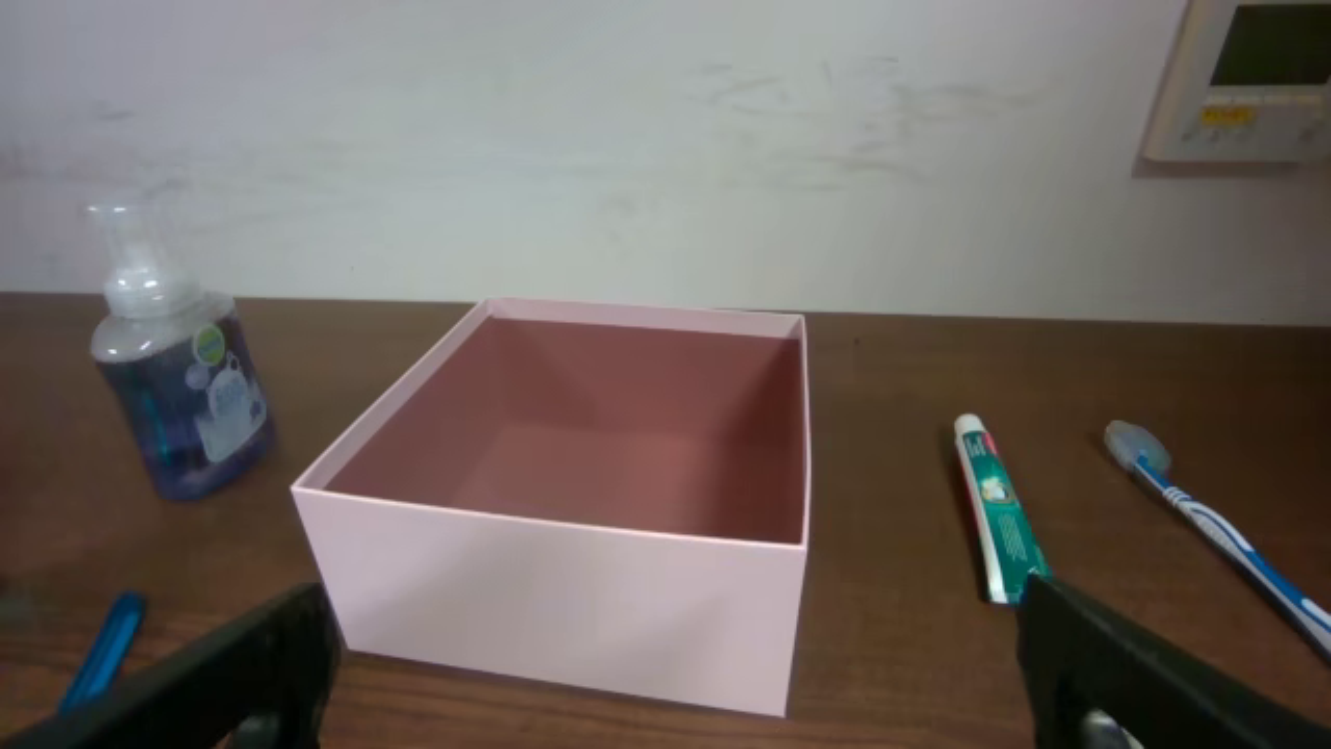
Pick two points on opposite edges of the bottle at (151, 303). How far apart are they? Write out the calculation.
True size ≈ 16.4 cm
Opposite edges: (104, 204), (233, 477)
Size in the image = √((233 - 104)² + (477 - 204)²) = 302 px
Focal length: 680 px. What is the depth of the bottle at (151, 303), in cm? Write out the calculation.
Depth = focal length · true size / size in the image = 680 · 16.4 / 302 = 36.9 cm
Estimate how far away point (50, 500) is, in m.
0.393
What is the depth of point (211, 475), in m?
0.396
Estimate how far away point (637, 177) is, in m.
0.583
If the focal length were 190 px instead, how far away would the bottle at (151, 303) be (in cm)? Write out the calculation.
Depth = focal length · true size / size in the image = 190 · 16.4 / 302 = 10.3 cm
